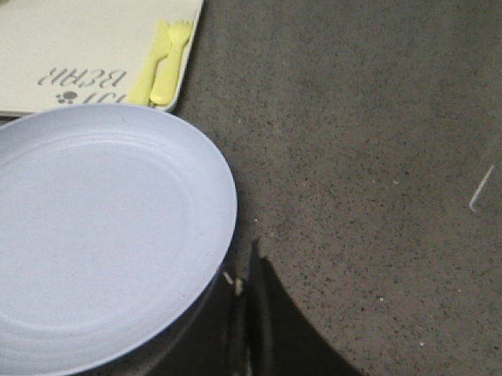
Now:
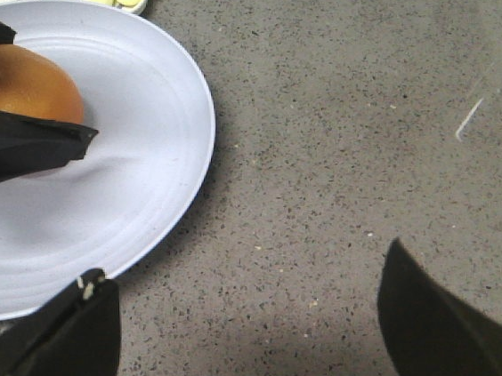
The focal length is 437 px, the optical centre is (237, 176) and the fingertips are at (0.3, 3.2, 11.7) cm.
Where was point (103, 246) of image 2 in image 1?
[139, 313]
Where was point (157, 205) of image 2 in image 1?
[186, 274]
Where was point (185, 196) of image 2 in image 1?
[211, 265]
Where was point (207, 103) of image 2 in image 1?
[230, 185]
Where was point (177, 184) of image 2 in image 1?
[204, 255]
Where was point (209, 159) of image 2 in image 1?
[232, 233]
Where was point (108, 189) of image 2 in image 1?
[143, 261]
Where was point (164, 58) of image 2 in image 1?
[192, 147]
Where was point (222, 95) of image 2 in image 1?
[243, 176]
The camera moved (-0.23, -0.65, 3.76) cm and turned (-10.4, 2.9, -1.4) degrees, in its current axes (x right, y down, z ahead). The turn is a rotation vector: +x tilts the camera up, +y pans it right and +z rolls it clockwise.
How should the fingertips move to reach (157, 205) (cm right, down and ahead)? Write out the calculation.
Match in image 1: (186, 274)
Lens distortion: small, but there's too little parallax to triangulate reliably
Depth by eye ~ 26.0 cm
Right of the camera = (x - centre x) * depth / focal length = (157 - 237) * 26.0 / 437 = -4.8 cm
Down from the camera = (y - centre y) * depth / focal length = (205 - 176) * 26.0 / 437 = 1.7 cm
From the fingertips = (right, down, depth) - fingertips = (-4.8, 1.7, 26.0) - (0.3, 3.2, 11.7) = (-5.1, -1.5, 14.3) cm
Between the fingers? no
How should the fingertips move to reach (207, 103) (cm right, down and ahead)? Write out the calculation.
Match in image 1: (230, 185)
Lens distortion: small
With the camera's turn undone = (230, 185) rotated by (10.4, -2.9, 1.4) degrees = (208, 105)
Parallax in y = 105 - 103 = 2 px, too small to triangulate
Depth by eye ~ 27.4 cm
Right of the camera = (x - centre x) * depth / focal length = (207 - 237) * 27.4 / 437 = -1.9 cm
Down from the camera = (y - centre y) * depth / focal length = (103 - 176) * 27.4 / 437 = -4.6 cm
From the fingertips = (right, down, depth) - fingertips = (-1.9, -4.6, 27.4) - (0.3, 3.2, 11.7) = (-2.2, -7.8, 15.7) cm
Between the fingers? no
